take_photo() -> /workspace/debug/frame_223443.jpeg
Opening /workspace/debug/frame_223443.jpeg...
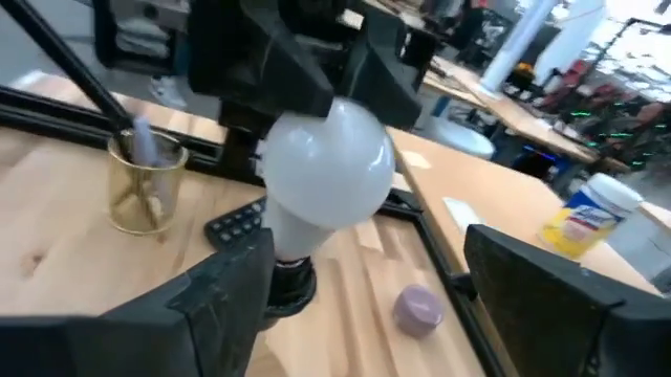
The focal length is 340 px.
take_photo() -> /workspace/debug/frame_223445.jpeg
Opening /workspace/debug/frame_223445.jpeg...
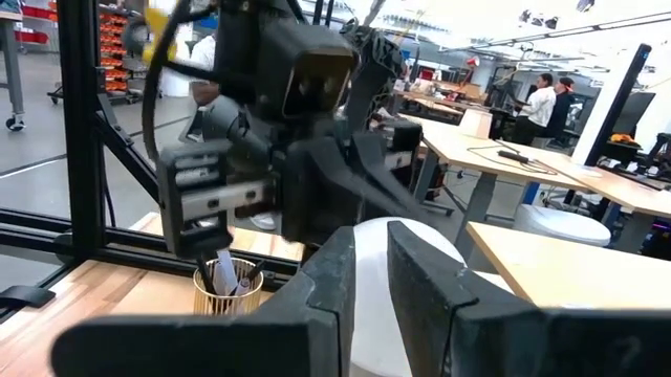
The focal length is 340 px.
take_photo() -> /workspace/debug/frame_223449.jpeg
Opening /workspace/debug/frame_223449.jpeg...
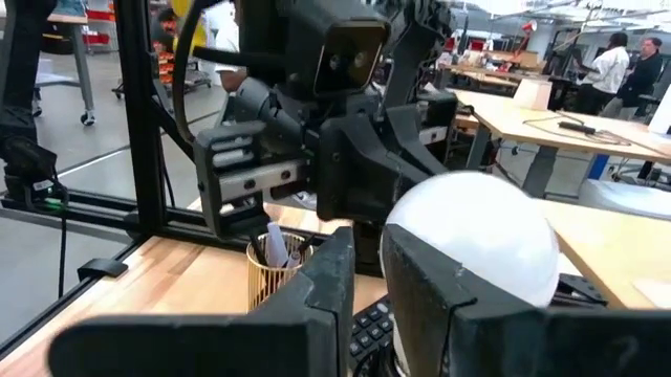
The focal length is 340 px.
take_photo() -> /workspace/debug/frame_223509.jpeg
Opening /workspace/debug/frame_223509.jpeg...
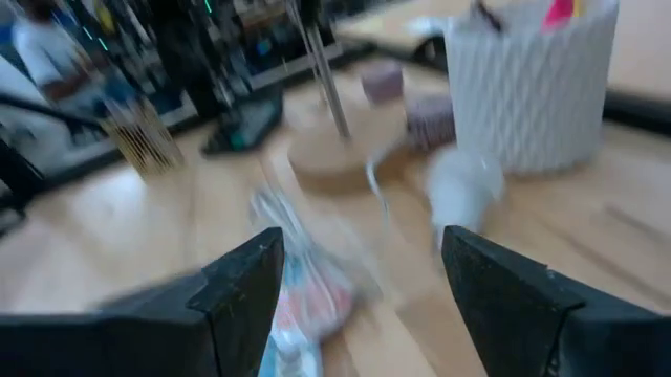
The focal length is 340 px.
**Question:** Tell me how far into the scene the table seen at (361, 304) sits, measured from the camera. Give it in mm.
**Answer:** roughly 236 mm

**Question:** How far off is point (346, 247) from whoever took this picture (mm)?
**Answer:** roughly 287 mm

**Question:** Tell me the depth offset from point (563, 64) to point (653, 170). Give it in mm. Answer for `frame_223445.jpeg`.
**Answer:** roughly -1427 mm

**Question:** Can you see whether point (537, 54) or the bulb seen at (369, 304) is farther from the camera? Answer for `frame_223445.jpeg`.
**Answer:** point (537, 54)

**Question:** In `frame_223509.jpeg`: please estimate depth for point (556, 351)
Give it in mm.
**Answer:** roughly 62 mm

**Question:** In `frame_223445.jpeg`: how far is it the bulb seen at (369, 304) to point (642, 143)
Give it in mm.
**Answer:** roughly 4504 mm

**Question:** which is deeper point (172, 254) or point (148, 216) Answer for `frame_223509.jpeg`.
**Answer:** point (148, 216)

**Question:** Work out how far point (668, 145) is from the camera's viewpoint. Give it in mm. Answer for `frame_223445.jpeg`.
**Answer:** roughly 2948 mm

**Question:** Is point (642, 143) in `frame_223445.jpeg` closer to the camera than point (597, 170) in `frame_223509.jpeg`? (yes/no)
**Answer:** no

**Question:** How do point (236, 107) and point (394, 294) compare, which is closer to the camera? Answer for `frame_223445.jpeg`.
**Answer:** point (394, 294)

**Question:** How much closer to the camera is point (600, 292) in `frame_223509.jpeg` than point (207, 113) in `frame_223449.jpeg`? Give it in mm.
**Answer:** 3676 mm

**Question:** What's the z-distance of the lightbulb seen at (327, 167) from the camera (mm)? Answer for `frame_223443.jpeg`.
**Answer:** roughly 128 mm

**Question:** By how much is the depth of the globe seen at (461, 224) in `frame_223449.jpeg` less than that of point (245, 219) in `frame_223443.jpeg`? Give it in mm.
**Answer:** 370 mm

